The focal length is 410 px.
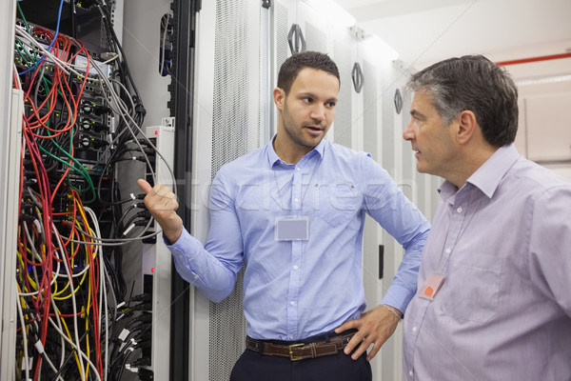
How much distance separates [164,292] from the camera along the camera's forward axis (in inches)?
56.7

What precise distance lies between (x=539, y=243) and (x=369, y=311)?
70 cm

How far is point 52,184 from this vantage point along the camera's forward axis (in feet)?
4.87

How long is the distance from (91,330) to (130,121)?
0.80m

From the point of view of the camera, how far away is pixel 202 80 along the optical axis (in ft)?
4.83

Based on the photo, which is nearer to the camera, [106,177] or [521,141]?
[106,177]

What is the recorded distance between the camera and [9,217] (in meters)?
1.05

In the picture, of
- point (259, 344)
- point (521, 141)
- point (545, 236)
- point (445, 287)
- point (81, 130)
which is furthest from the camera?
point (521, 141)

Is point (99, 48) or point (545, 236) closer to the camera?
point (545, 236)

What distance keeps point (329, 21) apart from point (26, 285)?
1.82m

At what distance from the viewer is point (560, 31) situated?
2.49 meters

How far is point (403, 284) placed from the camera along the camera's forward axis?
1467 mm

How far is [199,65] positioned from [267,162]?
16.7 inches

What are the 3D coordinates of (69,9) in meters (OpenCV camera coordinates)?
(-0.84, -0.71, 1.60)

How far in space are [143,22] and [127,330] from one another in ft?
4.00

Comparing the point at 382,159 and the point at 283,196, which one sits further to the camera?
the point at 382,159

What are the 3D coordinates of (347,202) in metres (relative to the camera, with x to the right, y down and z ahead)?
(0.22, 0.04, 1.43)

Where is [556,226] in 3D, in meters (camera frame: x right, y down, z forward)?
(0.51, 0.07, 0.77)

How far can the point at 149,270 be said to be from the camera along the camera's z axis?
4.81 feet

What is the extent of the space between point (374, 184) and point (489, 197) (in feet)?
1.85

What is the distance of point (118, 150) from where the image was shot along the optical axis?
1.56 m

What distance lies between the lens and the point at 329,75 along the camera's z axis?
1.46m

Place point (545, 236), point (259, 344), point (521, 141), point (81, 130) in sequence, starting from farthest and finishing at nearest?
point (521, 141), point (81, 130), point (259, 344), point (545, 236)
